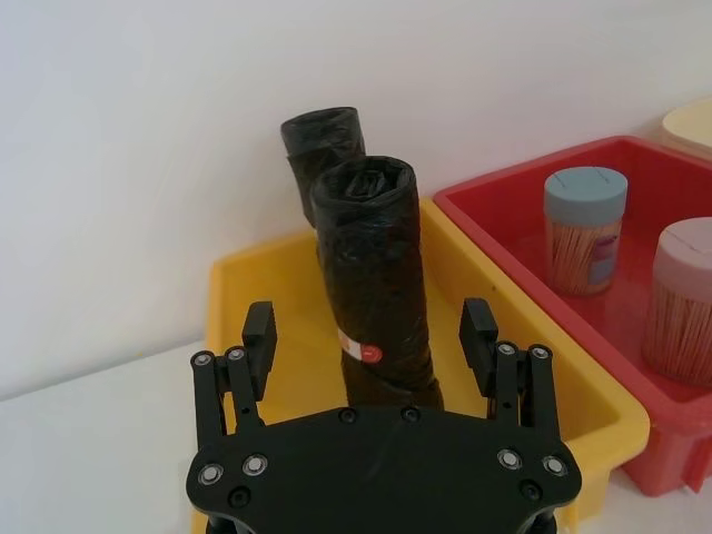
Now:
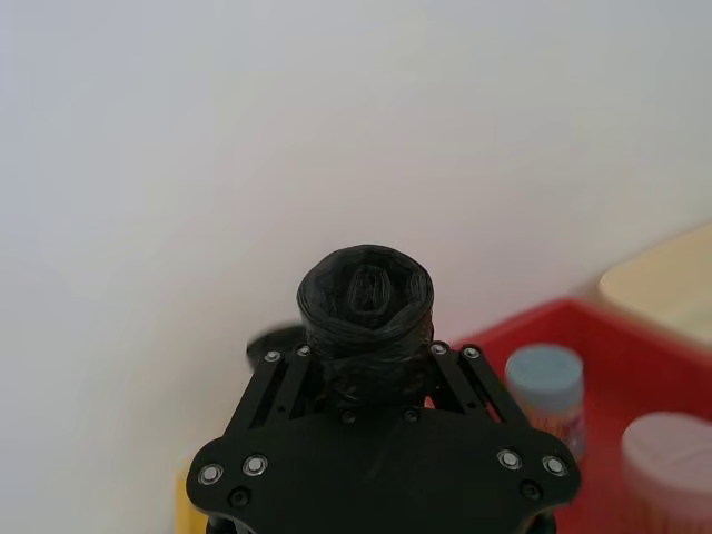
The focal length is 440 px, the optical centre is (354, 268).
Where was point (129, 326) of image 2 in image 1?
[167, 100]
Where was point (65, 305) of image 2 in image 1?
[103, 67]
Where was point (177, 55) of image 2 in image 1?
out of view
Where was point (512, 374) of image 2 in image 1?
[551, 188]
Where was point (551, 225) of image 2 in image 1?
[619, 47]
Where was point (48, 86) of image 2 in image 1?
out of view
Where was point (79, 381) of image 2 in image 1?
[121, 152]
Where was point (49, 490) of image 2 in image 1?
[100, 257]
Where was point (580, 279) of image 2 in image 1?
[639, 119]
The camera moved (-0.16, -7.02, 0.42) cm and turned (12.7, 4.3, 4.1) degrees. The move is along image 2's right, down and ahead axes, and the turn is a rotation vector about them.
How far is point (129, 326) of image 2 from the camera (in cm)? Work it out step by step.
Same point in image 1: (167, 100)
Lens distortion: small
Without the rotation = (167, 100) rotated by (-12.7, -4.3, -4.1) degrees = (130, 215)
Shift in y = 215 − 326 = -111 px
Pixels from centre = 215 − 268 = -53 px
Depth = (focal length × move down − pixels from centre × move ahead) ÷ shift = (440 × (-7.02) − (-53) × 0.42) ÷ (-111) = (-3088.8 − (-22.26)) ÷ (-111) = -3066.54 ÷ (-111) = 27.6 cm
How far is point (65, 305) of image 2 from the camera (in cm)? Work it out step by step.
Same point in image 1: (103, 67)
Lens distortion: small
Without the rotation = (103, 67) rotated by (-12.7, -4.3, -4.1) degrees = (66, 188)
Shift in y = 188 − 305 = -117 px
Pixels from centre = 188 − 268 = -80 px
Depth = (focal length × move down − pixels from centre × move ahead) ÷ shift = (440 × (-7.02) − (-80) × 0.42) ÷ (-117) = (-3088.8 − (-33.6)) ÷ (-117) = -3055.2 ÷ (-117) = 26.1 cm
